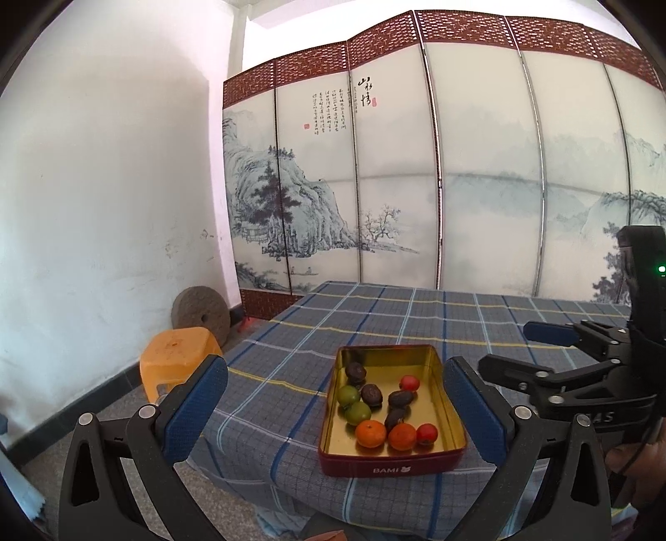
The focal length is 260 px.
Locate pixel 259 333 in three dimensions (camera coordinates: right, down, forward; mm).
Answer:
(-185, 128, 612)

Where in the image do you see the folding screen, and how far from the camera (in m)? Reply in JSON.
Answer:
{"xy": [458, 187], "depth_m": 0.955}

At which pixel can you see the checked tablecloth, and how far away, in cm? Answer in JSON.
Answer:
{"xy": [416, 316], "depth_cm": 65.6}

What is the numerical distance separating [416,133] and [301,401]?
1.15 meters

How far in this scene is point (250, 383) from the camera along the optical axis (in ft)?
1.42

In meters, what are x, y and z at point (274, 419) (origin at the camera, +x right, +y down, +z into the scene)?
(-0.091, 0.211, 0.346)

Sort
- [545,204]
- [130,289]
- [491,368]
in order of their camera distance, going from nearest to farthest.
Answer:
[491,368]
[545,204]
[130,289]

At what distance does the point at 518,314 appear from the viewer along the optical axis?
0.59 m

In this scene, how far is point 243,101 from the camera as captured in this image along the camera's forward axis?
4.516 ft

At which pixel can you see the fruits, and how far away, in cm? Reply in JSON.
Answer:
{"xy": [396, 417], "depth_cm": 30.4}

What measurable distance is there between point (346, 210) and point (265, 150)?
676 mm

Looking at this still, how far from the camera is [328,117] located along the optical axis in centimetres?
125.1

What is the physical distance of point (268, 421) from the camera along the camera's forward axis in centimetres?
34.0

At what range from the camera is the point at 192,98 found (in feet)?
4.21

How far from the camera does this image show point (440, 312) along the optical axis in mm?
664

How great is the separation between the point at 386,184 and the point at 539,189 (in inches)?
29.64

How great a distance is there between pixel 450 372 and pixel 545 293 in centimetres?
123.0

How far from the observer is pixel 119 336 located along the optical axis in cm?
109.7

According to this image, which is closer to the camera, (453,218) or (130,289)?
(453,218)

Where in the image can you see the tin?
[452, 410]
